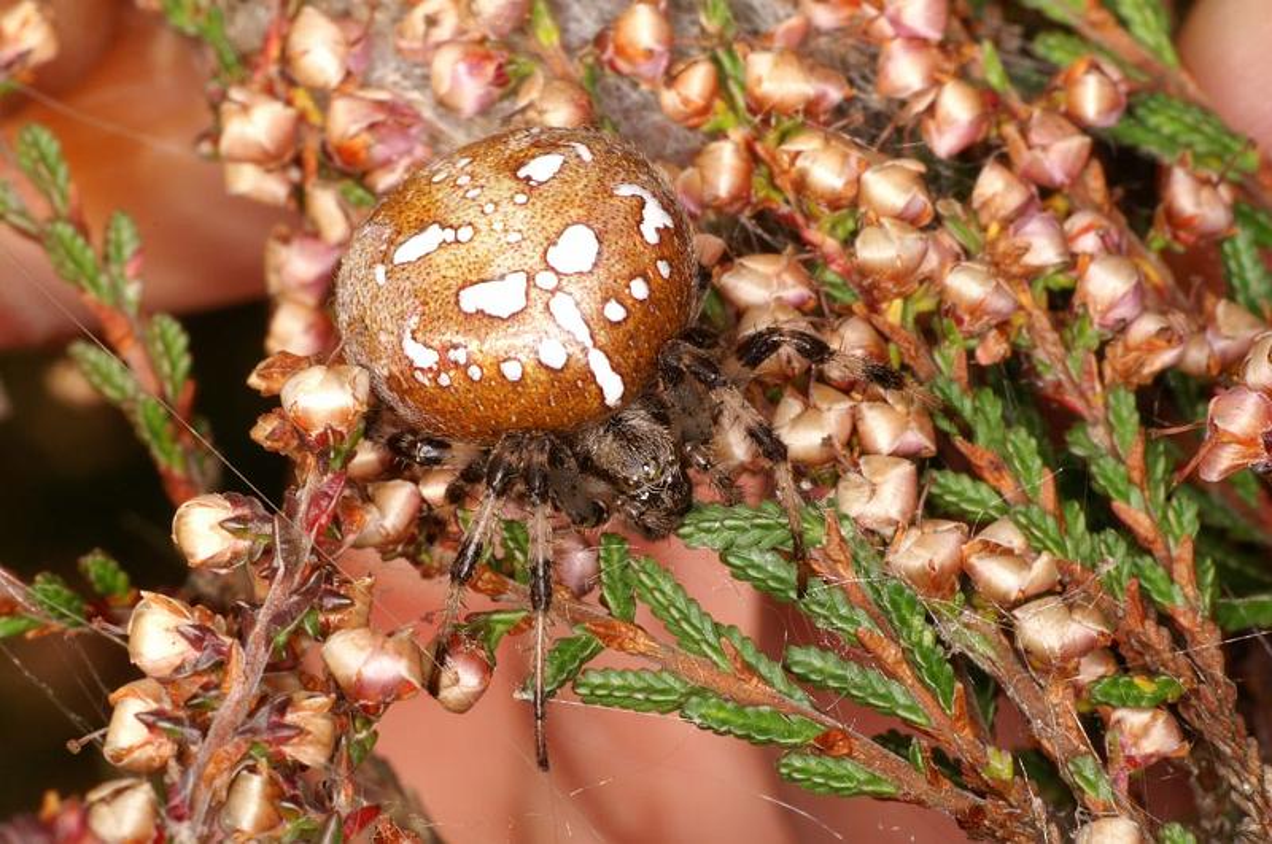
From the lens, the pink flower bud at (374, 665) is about 6 centimetres away.
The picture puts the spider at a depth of 7 centimetres.
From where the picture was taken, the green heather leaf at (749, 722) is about 7 centimetres away.
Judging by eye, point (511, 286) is 7 centimetres from the camera.
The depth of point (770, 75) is 7 centimetres.
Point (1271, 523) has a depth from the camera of 8 centimetres.
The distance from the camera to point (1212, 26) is 9 centimetres.
